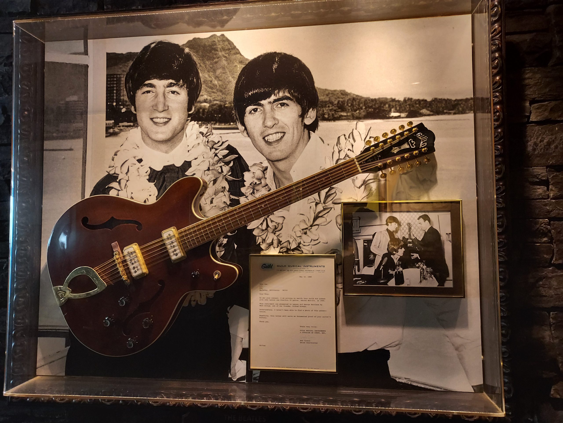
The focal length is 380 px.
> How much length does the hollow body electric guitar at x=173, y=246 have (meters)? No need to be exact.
At its longest, the hollow body electric guitar at x=173, y=246 measures roughly 1.01 meters.
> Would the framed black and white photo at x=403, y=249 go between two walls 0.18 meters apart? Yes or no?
no
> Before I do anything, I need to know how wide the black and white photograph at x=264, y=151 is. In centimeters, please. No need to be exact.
Measured across, the black and white photograph at x=264, y=151 comes to 113 centimeters.
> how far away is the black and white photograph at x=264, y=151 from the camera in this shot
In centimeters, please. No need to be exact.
The distance from the camera to the black and white photograph at x=264, y=151 is 98 centimeters.
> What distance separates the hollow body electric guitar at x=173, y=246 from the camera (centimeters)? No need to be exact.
The distance between the lens and the hollow body electric guitar at x=173, y=246 is 92 centimeters.
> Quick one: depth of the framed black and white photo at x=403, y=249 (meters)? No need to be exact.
The framed black and white photo at x=403, y=249 is at a depth of 0.92 meters.
